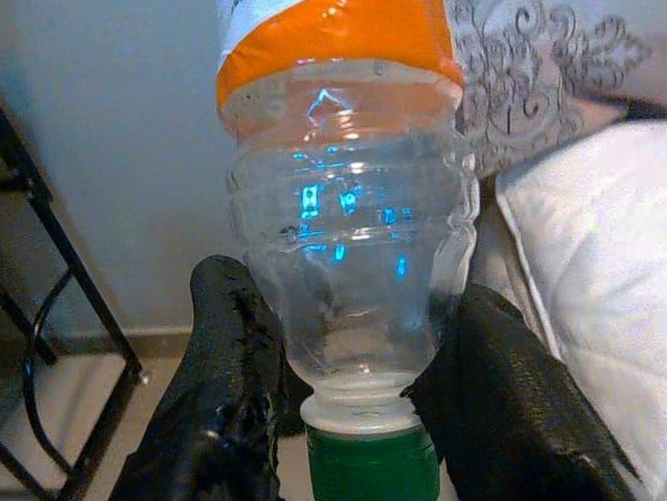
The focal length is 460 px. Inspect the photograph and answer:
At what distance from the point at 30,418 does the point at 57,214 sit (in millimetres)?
388

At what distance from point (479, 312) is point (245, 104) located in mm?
53

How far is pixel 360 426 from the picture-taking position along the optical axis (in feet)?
0.265

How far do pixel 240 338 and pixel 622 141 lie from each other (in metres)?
0.575

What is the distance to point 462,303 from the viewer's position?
0.278 ft

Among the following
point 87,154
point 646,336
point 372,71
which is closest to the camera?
point 372,71

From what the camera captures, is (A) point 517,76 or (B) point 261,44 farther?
(A) point 517,76

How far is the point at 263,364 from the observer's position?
0.242 feet

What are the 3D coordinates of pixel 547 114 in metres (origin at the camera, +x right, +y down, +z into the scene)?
(0.226, -0.143, 0.497)

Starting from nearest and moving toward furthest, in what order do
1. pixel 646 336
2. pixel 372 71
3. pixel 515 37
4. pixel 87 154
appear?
pixel 372 71 → pixel 646 336 → pixel 515 37 → pixel 87 154

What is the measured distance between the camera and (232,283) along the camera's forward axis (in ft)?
0.284

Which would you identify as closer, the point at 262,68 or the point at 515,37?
the point at 262,68

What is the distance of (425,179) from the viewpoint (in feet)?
0.256

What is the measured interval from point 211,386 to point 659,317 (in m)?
0.406

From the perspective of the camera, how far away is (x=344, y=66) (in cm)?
7.1

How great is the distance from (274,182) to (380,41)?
2.7 cm

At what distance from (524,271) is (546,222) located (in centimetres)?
6.1

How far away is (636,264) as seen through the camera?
0.402m

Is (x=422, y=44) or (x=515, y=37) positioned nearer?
(x=422, y=44)

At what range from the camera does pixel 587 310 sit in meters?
0.416

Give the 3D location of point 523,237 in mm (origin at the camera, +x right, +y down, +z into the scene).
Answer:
(211, -14, 522)

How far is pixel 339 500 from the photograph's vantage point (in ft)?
0.276

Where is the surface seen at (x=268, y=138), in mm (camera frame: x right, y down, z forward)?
(-11, -19, 78)
